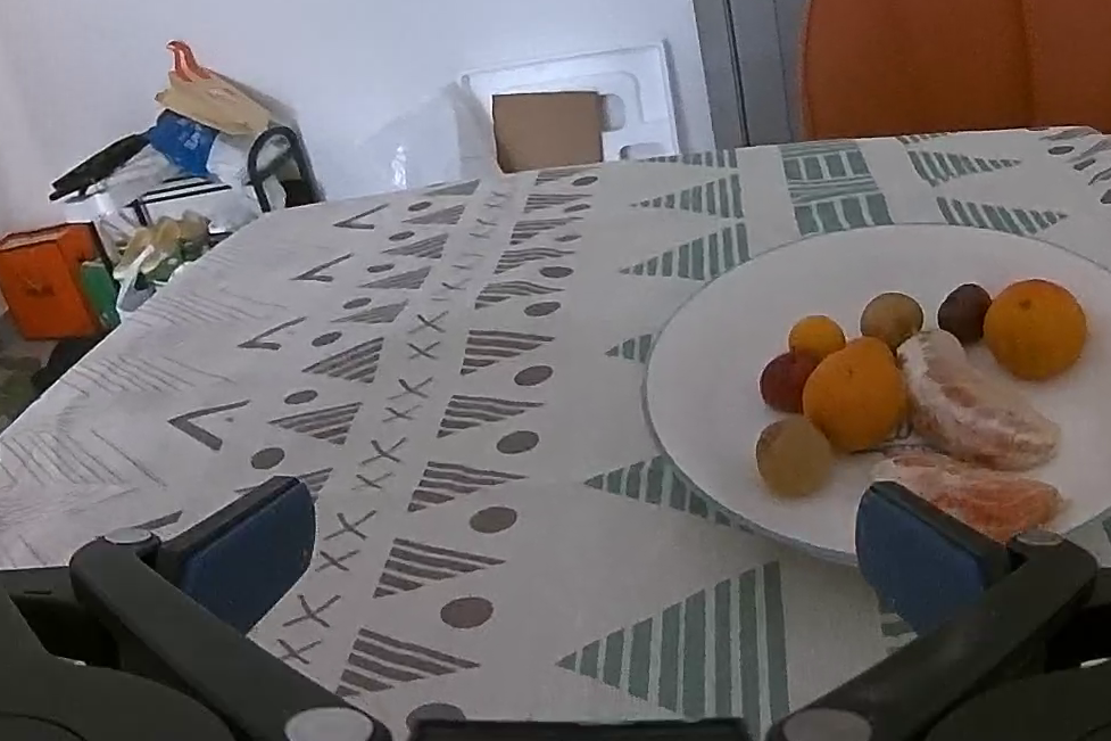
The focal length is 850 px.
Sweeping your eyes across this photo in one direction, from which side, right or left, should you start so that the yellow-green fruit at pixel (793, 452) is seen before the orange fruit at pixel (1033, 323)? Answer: left
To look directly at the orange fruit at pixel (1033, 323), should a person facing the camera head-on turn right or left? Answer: left
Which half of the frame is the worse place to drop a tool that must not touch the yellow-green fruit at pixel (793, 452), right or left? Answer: right
